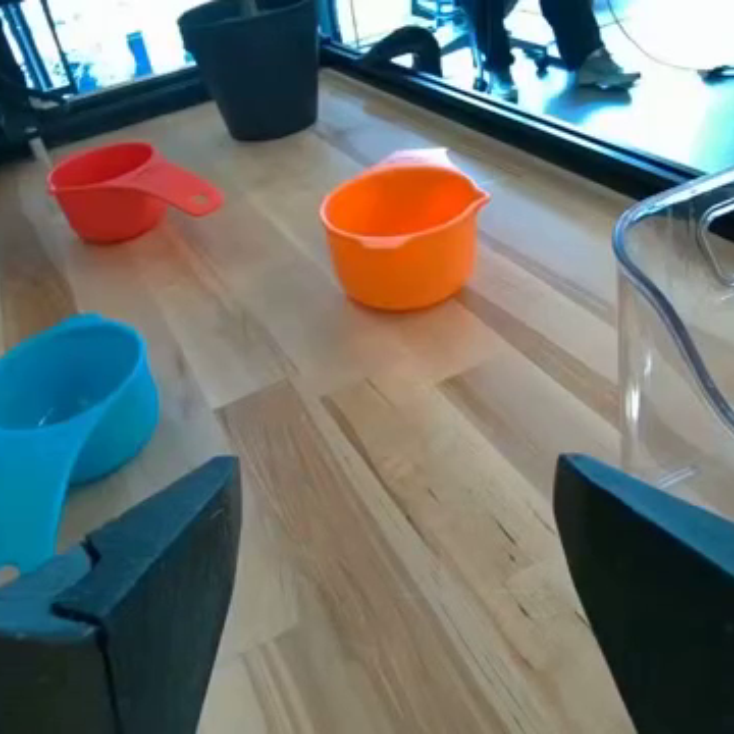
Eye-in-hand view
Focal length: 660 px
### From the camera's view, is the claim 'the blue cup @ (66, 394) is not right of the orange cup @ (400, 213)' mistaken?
no

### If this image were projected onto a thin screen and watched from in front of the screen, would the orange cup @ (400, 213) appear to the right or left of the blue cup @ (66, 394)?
right

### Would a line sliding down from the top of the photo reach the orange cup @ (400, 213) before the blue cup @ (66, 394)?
yes

